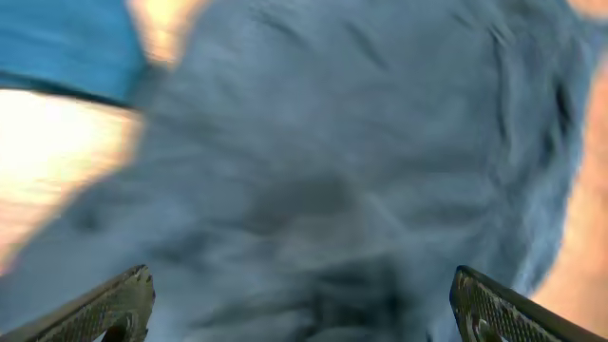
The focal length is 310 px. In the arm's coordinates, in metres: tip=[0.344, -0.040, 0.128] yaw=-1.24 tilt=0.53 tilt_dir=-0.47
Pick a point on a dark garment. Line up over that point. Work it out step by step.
Dark garment: pixel (355, 162)
Going straight down, the gripper lands at: (227, 200)
Gap right in the image: about 0.108 m
Gap up in the image: about 0.026 m
Image right, in the arm's axes = (cos(yaw), sin(yaw)) = (cos(-1.24), sin(-1.24)) = (0.325, -0.946)
Image up, in the arm's axes = (-sin(yaw), cos(yaw)) = (0.946, 0.325)
Move = gap right * image right + gap up * image up = 0.108 * (0.325, -0.946) + 0.026 * (0.946, 0.325) = (0.060, -0.094) m
Goal = tip + move = (0.344, -0.040) + (0.060, -0.094) = (0.404, -0.134) m
Length of the move = sqrt(0.060^2 + (-0.094)^2) = 0.112 m
Lined up already (within 0.02 m)? 0.112 >= 0.02, so no
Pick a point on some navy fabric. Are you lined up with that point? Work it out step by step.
Navy fabric: pixel (72, 55)
Going straight down, the gripper lands at: (227, 200)
Gap right in the image: about -0.084 m
Gap up in the image: about 0.088 m
Image right, in the arm's axes = (cos(yaw), sin(yaw)) = (cos(-1.24), sin(-1.24)) = (0.325, -0.946)
Image up, in the arm's axes = (-sin(yaw), cos(yaw)) = (0.946, 0.325)
Move = gap right * image right + gap up * image up = -0.084 * (0.325, -0.946) + 0.088 * (0.946, 0.325) = (0.056, 0.108) m
Goal = tip + move = (0.344, -0.040) + (0.056, 0.108) = (0.400, 0.068) m
Length of the move = sqrt(0.056^2 + 0.108^2) = 0.122 m
Lined up (within 0.02 m)? 0.122 >= 0.02, so no
